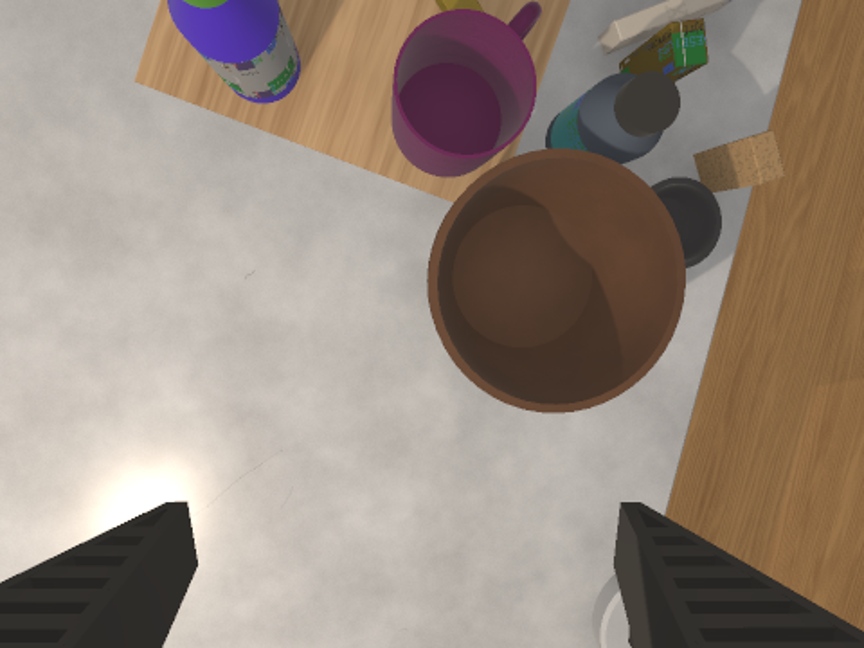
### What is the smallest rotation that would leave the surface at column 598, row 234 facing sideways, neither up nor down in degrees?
18 deg.

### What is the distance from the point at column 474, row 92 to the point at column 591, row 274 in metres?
0.14 m.

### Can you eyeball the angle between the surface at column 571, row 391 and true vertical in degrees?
5 deg.

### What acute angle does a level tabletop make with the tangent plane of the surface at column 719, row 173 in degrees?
90 deg.

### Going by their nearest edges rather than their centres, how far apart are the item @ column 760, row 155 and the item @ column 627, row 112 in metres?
0.06 m.

